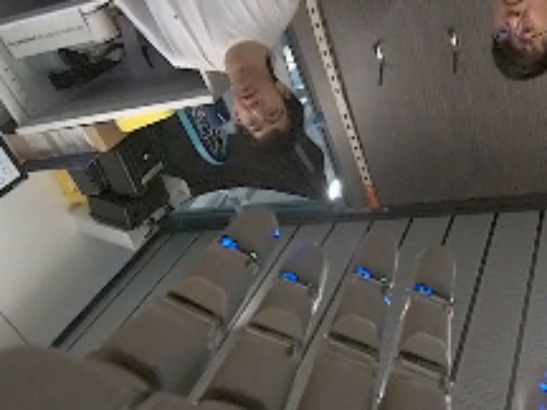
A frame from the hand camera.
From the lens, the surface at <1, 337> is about 233 cm away.
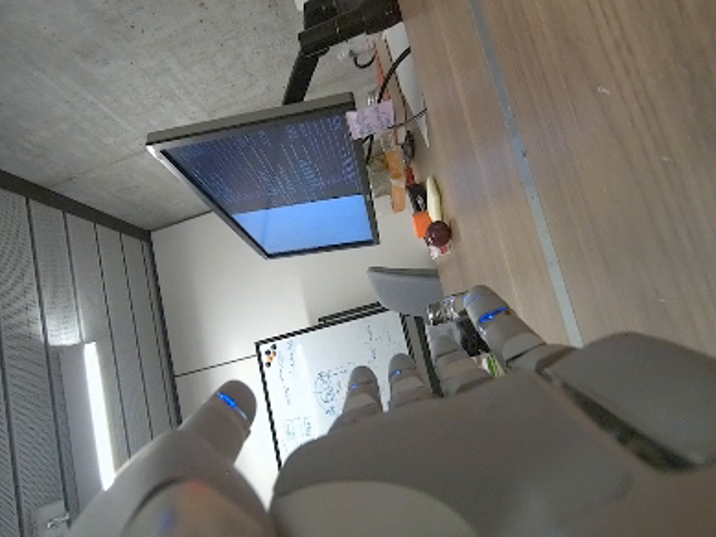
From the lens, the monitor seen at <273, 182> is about 85 cm away.
